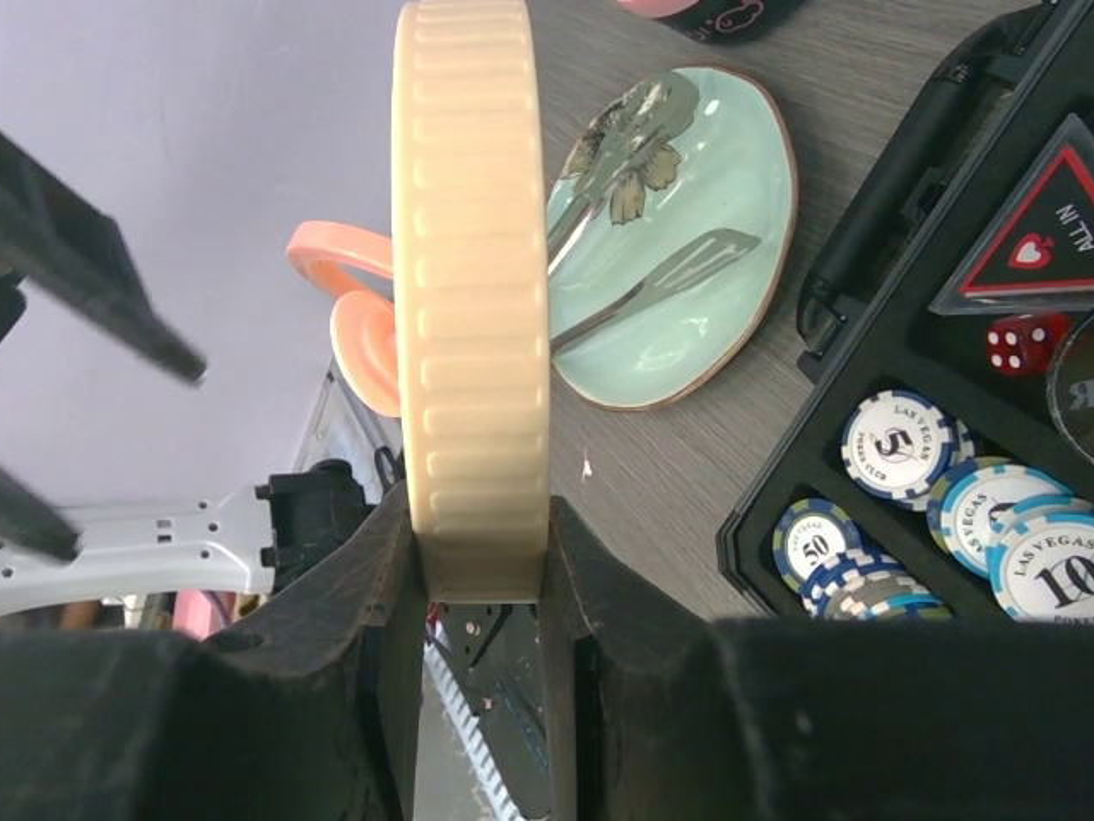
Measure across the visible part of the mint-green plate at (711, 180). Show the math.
Real size ≈ 18.5 cm
Edge pixels: (669, 73), (675, 399)
Size in pixels = √((675 - 669)² + (399 - 73)²) = 326 px
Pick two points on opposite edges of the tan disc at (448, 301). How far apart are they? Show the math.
Real size ≈ 2.0 cm
Edge pixels: (394, 303), (545, 299)
Size in pixels = √((545 - 394)² + (303 - 299)²) = 151 px
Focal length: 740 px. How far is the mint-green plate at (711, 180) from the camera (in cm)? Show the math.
Distance from the camera = focal length · real size / size in pixels = 740 · 18.5 / 326 = 42.0 cm
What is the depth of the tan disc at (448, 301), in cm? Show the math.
Distance from the camera = focal length · real size / size in pixels = 740 · 2.0 / 151 = 9.8 cm
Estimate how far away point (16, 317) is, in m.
0.187
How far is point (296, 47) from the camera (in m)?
0.629
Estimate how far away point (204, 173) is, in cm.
65.7
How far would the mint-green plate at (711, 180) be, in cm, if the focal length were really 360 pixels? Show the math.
Distance from the camera = focal length · real size / size in pixels = 360 · 18.5 / 326 = 20.4 cm
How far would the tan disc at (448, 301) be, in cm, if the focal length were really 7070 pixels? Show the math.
Distance from the camera = focal length · real size / size in pixels = 7070 · 2.0 / 151 = 93.6 cm
